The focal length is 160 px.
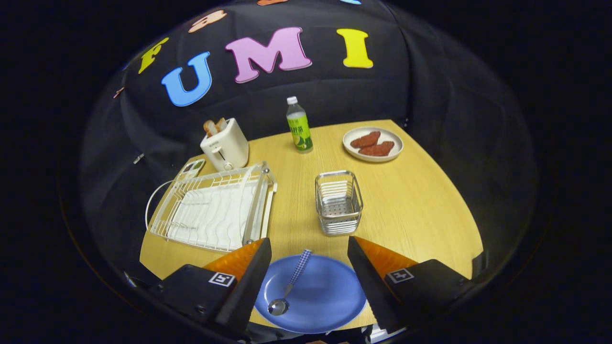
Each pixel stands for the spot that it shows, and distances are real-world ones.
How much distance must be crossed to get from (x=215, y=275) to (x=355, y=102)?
32.49 inches

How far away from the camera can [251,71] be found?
48.7cm

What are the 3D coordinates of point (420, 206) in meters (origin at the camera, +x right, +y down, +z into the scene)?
(0.248, 0.072, 0.285)

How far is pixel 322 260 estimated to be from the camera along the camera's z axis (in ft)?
0.76

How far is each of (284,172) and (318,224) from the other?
0.22 m

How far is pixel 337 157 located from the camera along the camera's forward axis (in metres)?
0.47

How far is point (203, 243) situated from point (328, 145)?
51.9cm

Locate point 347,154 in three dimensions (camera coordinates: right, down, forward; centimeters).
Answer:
(11.5, -8.6, 46.9)

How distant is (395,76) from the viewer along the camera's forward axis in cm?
55.3

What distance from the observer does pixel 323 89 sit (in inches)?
23.62

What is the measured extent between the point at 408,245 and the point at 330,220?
0.562 feet

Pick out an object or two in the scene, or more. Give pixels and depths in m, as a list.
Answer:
- blue plate [315, 294]: 0.190 m
- wooden table [416, 210]: 0.279 m

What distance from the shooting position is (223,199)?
408mm

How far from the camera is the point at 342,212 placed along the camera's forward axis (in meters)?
0.31

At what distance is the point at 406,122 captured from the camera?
2.552 feet

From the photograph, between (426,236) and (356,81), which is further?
(356,81)

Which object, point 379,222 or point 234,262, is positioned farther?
point 379,222

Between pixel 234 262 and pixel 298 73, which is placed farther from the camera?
pixel 298 73
